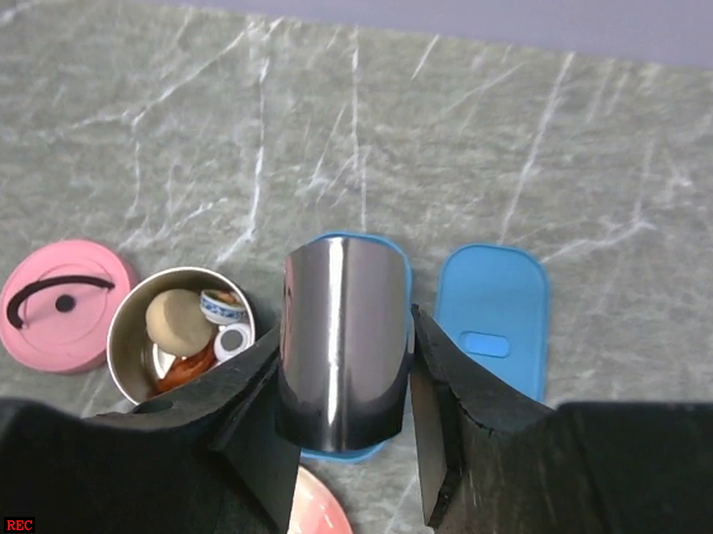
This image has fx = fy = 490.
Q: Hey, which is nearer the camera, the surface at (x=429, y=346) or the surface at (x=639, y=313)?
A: The surface at (x=429, y=346)
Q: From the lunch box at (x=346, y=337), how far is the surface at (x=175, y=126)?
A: 486 mm
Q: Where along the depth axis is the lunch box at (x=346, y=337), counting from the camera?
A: 99 mm
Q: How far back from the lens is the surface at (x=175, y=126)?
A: 516 mm
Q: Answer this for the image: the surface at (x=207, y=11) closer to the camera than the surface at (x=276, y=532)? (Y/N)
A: N
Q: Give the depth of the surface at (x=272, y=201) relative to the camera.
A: 488 mm
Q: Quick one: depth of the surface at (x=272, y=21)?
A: 547 mm
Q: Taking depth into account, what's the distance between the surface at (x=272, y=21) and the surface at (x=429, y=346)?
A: 539 mm
